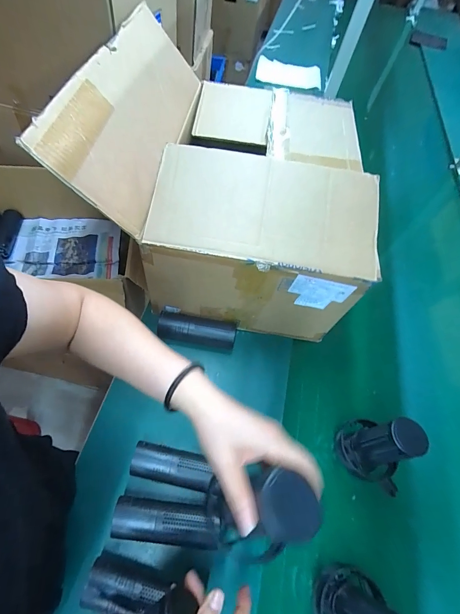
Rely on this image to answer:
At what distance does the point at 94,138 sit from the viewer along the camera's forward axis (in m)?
0.438

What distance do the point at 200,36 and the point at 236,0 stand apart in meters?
1.147

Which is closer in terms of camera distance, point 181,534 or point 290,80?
point 181,534

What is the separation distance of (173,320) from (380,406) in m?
0.453

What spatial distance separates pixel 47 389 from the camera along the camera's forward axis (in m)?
1.196

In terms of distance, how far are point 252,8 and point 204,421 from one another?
8.117 ft

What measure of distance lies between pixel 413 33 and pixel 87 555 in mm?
2710

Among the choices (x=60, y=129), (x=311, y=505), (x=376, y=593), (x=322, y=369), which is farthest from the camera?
(x=322, y=369)

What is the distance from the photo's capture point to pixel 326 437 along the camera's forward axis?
643 millimetres

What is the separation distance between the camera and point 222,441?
28.4cm

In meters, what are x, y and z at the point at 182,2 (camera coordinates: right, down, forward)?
(-0.131, -0.813, 0.772)

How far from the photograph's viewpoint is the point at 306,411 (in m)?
0.654

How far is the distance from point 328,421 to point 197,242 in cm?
46.3

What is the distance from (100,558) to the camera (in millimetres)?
432

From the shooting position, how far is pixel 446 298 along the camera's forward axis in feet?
5.464

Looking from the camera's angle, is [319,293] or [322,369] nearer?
[319,293]

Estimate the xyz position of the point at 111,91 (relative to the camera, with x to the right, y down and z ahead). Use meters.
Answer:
(-0.213, -0.383, 0.505)

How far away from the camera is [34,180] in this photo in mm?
804

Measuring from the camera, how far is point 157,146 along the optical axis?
0.617 meters

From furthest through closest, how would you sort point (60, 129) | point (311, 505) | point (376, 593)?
point (376, 593), point (60, 129), point (311, 505)

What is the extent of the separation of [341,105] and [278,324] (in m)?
0.583

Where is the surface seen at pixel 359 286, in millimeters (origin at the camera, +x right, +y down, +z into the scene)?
(206, -35, 497)

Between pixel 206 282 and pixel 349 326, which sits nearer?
pixel 206 282
